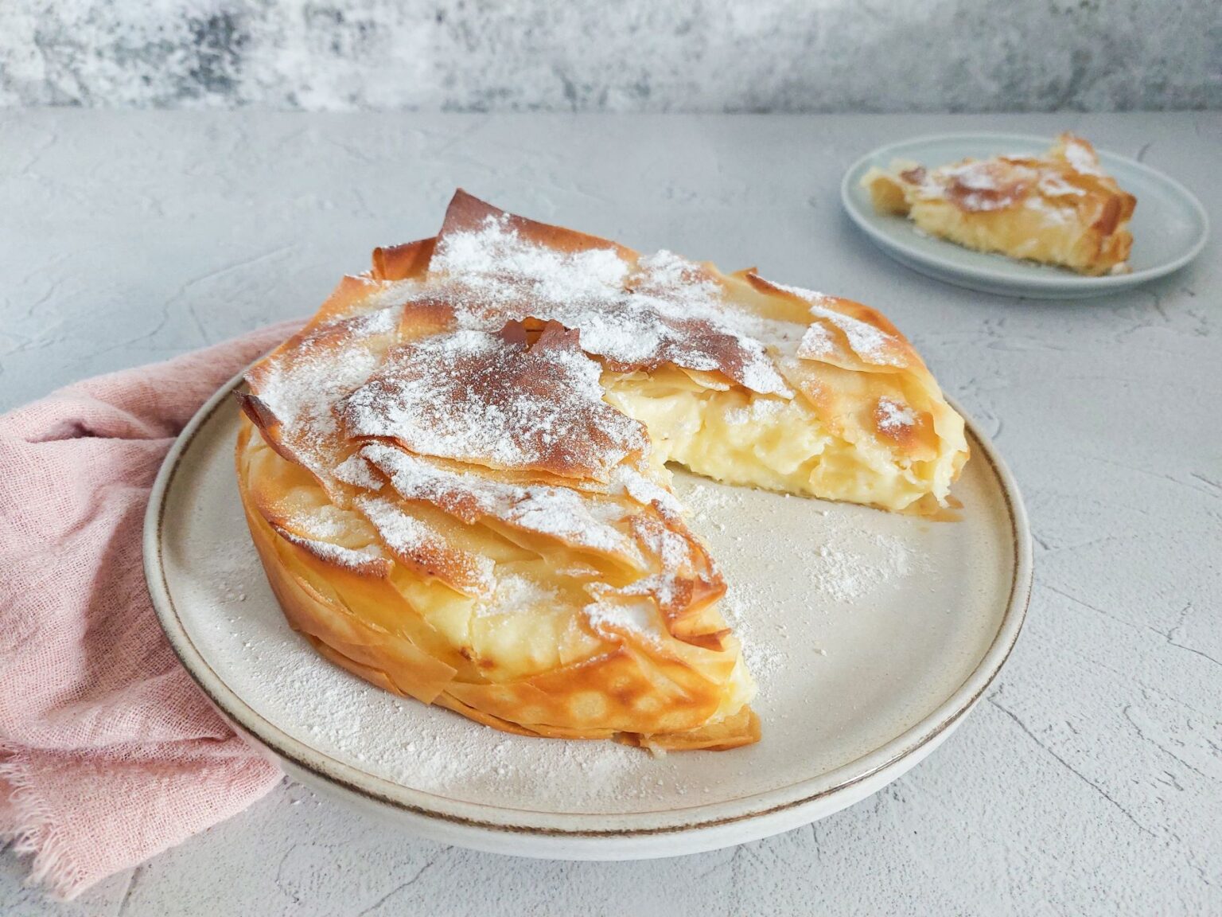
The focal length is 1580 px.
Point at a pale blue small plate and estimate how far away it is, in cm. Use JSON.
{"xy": [1009, 276], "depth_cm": 72.0}
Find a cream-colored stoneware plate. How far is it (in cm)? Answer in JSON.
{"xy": [792, 606], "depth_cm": 51.0}
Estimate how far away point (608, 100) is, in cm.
98.4
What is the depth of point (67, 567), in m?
0.52
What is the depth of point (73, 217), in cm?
81.0
